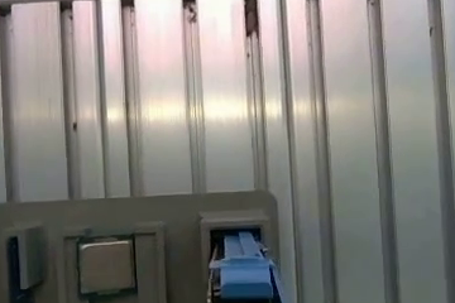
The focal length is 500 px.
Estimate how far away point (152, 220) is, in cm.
31.2
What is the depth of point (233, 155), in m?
0.323
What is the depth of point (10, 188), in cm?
32.4
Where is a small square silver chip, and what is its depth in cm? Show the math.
Position in the image: (105, 264)
Endpoints: (105, 239), (107, 294)
Span in the image = √((107 − 105)² + (294 − 239)²) = 55 px
True span ≈ 3.4 cm
Distance = focal length × true span / span in the image = 500 × 3.4 / 55 = 30.9 cm
